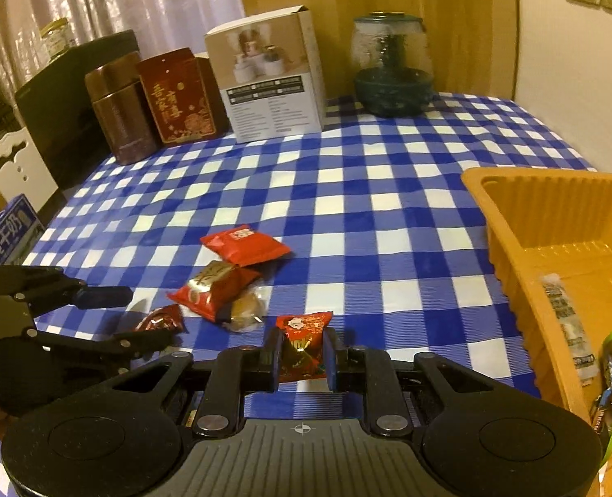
The estimated depth of pixel [209, 65] from the camera is 16 inches.
As for pixel [182, 105] and pixel [504, 307], the farther away is pixel [182, 105].
Pixel [113, 281] has a depth from the camera of 11 inches.
Pixel [341, 118] sits 18 inches from the camera.
